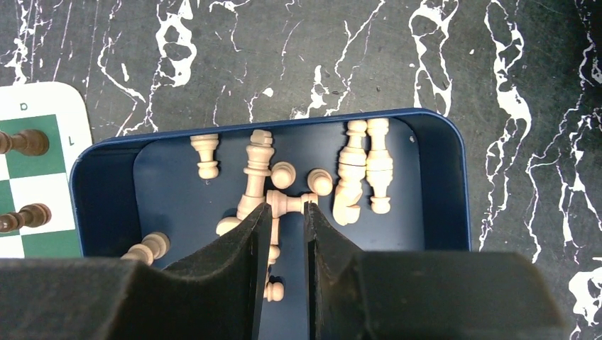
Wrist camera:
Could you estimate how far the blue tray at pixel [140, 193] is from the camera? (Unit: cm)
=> 19.6 centimetres
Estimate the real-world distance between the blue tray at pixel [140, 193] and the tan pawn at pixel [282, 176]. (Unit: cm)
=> 9.5 centimetres
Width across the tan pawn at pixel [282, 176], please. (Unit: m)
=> 0.015 metres
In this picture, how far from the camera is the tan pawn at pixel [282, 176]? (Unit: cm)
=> 17.6 centimetres
